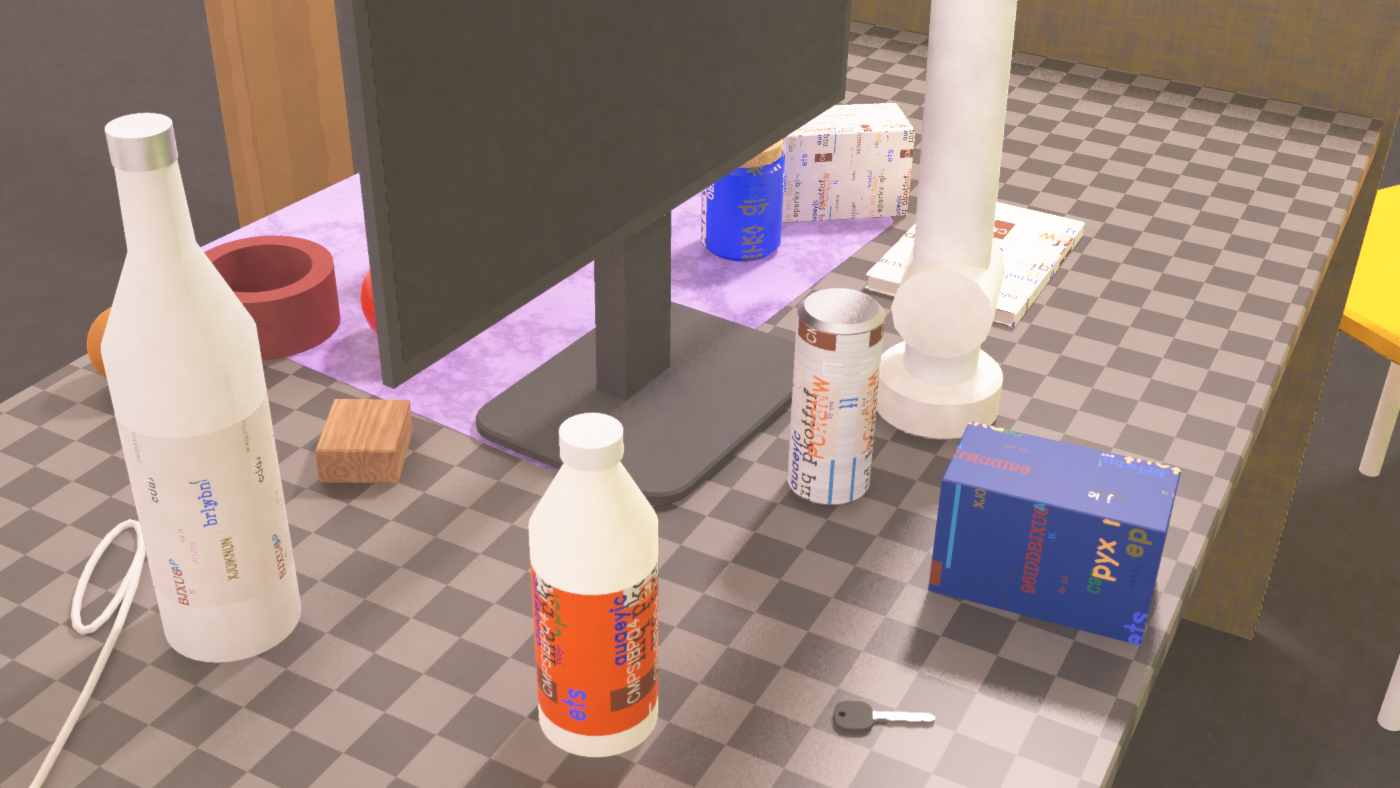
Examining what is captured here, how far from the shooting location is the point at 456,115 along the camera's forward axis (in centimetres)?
79.4

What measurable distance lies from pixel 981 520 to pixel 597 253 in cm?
28.7

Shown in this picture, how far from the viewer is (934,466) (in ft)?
3.332

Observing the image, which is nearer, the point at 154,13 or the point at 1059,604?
the point at 1059,604

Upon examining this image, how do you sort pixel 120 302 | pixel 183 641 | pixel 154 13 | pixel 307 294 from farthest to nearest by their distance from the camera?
pixel 154 13 > pixel 307 294 > pixel 183 641 > pixel 120 302

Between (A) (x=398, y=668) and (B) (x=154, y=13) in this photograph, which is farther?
(B) (x=154, y=13)

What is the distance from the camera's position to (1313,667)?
1869 millimetres

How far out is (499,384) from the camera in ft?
3.580

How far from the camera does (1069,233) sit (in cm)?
128.3

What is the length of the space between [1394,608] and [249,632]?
63.31 inches

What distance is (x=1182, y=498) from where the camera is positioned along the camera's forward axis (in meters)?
0.990

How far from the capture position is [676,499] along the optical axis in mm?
973

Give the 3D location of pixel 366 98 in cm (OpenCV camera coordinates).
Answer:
(-16.0, -14.2, 73.4)

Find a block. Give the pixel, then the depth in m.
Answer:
(364, 441), 0.983 m

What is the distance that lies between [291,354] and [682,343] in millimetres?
286

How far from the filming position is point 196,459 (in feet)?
2.538

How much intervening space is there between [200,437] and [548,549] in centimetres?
19.0

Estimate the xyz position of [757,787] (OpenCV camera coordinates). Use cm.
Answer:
(2.9, 19.9, 77.5)
